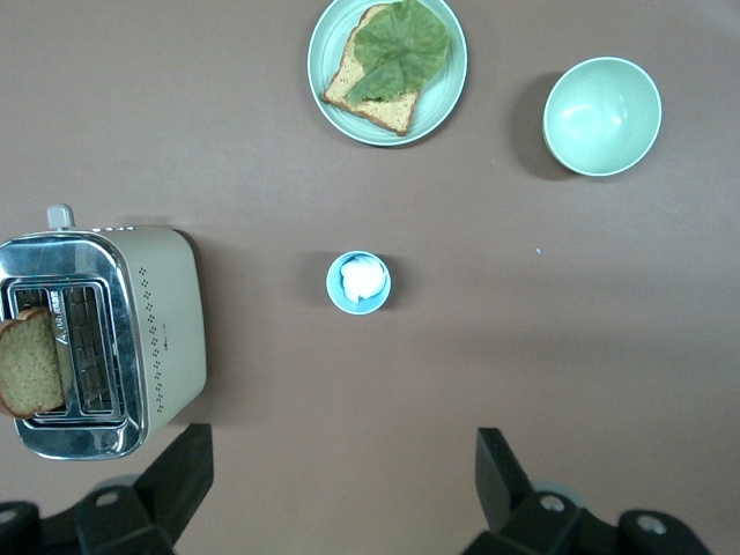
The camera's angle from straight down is 9°.
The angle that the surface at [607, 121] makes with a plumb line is 76°.
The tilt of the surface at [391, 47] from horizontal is 6°.
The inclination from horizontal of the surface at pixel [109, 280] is 9°.
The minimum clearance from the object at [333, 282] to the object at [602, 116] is 24.7 centimeters.
